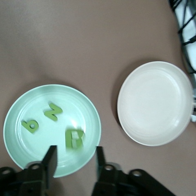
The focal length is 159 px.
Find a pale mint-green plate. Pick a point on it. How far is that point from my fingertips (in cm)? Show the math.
Where the fingertips would meet: pixel (76, 159), depth ≈ 16.4 cm
Pale mint-green plate: pixel (15, 122), depth ≈ 31.4 cm
Ahead = object depth - fingertip depth = 31.4 - 16.4 = 15.0 cm
Right of the fingertips ≈ -13.0 cm
Down from the fingertips ≈ -1.6 cm
Distance = sqrt(ahead^2 + right^2 + down^2) = sqrt(15.0^2 + (-13.0)^2 + (-1.6)^2) = 19.9 cm
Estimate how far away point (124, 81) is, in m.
0.36
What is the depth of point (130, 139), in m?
0.38
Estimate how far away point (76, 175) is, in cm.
36.6
